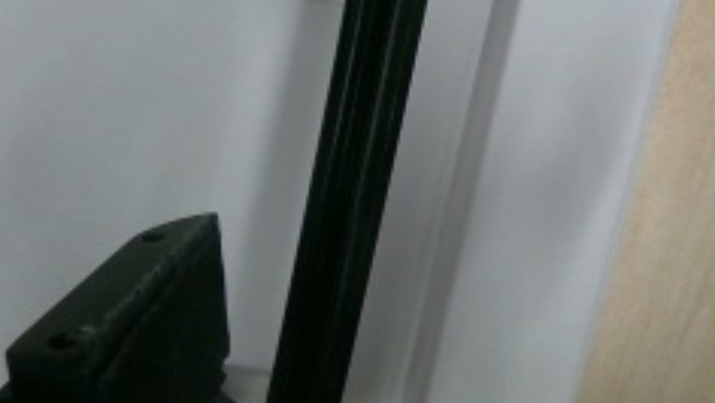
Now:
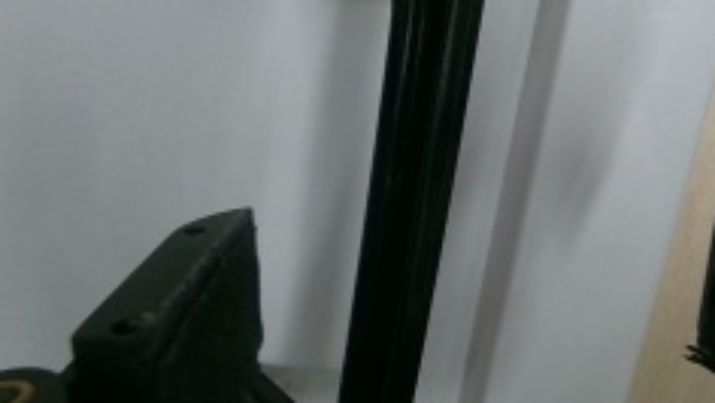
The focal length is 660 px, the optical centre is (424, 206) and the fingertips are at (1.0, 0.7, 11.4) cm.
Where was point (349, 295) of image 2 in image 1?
[283, 297]
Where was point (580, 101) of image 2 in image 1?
[523, 115]
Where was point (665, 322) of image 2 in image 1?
[607, 347]
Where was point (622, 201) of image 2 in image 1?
[566, 217]
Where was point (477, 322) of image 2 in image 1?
[419, 332]
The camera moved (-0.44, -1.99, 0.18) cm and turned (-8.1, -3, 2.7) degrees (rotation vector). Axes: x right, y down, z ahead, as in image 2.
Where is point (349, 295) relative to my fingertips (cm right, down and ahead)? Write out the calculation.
Same point in image 1: (283, 297)
Lens distortion: small
With the camera's turn undone = (283, 297) rotated by (8.1, 3, -2.7) degrees = (322, 208)
Shift in y = 208 - 295 = -87 px
Pixels from centre = 208 - 206 = 2 px
Depth = (focal length * move down - pixels from centre * move ahead) / shift = (660 * (-1.99) - 2 * 0.18) / (-87) = (-1313.4 - 0.36) / (-87) = -1313.76 / (-87) = 15.1 cm
Right of the camera = (x - centre x) * depth / focal length = (349 - 424) * 15.1 / 660 = -1.7 cm
Down from the camera = (y - centre y) * depth / focal length = (295 - 206) * 15.1 / 660 = 2.0 cm
Offset = (right, down, depth) - fingertips = (-1.7, 2.0, 15.1) - (1.0, 0.7, 11.4) = (-2.7, 1.3, 3.7) cm
Would closing now pinch that exact spot? no
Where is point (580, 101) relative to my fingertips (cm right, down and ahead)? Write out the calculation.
Same point in image 1: (523, 115)
Lens distortion: small
With the camera's turn undone = (523, 115) rotated by (8.1, 3, -2.7) degrees = (555, 10)
Shift in y = 10 - 101 = -91 px
Pixels from centre = 10 - 206 = -196 px
Depth = (focal length * move down - pixels from centre * move ahead) / shift = (660 * (-1.99) - (-196) * 0.18) / (-91) = (-1313.4 - (-35.28)) / (-91) = -1278.12 / (-91) = 14.0 cm
Right of the camera = (x - centre x) * depth / focal length = (580 - 424) * 14.0 / 660 = 3.3 cm
Down from the camera = (y - centre y) * depth / focal length = (101 - 206) * 14.0 / 660 = -2.2 cm
Offset = (right, down, depth) - fingertips = (3.3, -2.2, 14.0) - (1.0, 0.7, 11.4) = (2.3, -2.9, 2.6) cm
Would closing now pinch that exact spot? no
